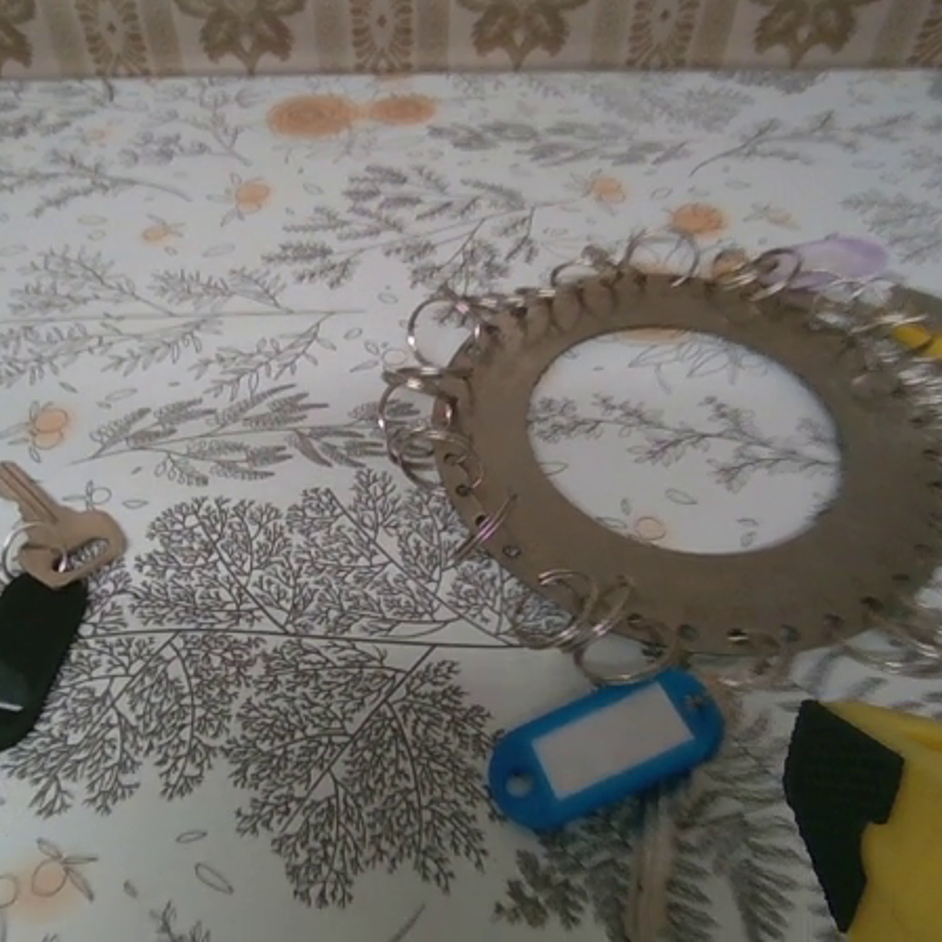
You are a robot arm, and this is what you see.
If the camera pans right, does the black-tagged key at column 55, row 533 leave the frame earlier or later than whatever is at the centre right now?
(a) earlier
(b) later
a
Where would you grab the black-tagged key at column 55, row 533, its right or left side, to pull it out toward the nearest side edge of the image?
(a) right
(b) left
b
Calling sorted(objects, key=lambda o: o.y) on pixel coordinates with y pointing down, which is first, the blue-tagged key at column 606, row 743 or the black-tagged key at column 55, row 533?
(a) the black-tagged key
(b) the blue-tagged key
a
